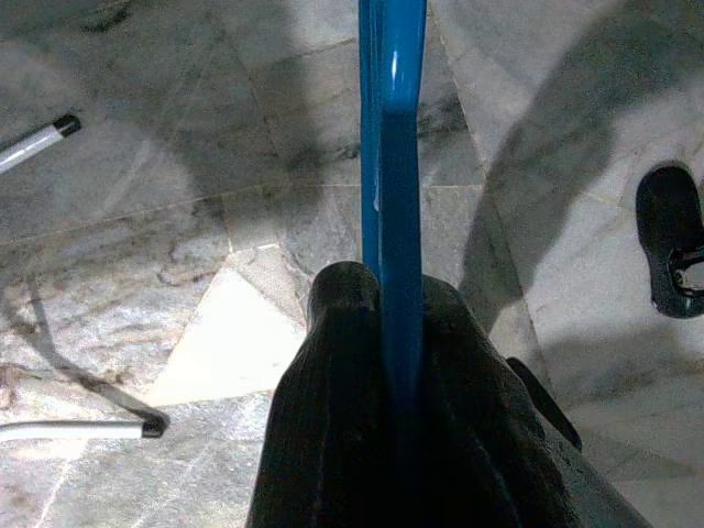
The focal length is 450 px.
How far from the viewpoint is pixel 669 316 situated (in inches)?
23.19

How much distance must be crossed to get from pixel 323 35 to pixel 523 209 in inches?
14.46

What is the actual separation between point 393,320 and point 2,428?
0.785 meters

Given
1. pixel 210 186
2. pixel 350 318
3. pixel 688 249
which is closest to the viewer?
pixel 350 318

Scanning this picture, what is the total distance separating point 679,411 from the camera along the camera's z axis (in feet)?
2.022

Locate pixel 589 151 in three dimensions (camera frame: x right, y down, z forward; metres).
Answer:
(0.311, -0.154, 0.594)

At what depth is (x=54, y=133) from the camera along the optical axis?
65.4 centimetres

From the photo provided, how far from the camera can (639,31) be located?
0.572 meters

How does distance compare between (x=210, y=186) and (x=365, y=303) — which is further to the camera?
(x=210, y=186)

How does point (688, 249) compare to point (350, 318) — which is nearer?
point (350, 318)

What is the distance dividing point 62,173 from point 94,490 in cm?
52.6

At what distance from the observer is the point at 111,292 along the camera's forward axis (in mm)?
704

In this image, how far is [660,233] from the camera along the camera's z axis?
0.566 metres

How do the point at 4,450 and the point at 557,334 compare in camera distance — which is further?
the point at 4,450

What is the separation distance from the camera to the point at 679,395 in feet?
2.014

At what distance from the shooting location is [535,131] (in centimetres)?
59.9

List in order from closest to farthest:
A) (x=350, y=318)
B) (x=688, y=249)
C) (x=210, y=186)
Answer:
1. (x=350, y=318)
2. (x=688, y=249)
3. (x=210, y=186)

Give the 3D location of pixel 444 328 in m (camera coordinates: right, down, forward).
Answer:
(0.014, 0.010, 0.069)

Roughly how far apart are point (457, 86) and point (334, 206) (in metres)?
0.234

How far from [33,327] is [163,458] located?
11.97 inches

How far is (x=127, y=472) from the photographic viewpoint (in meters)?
0.736

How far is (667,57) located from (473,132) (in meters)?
0.258

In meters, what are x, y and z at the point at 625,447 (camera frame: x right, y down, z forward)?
(0.380, 0.255, 0.630)
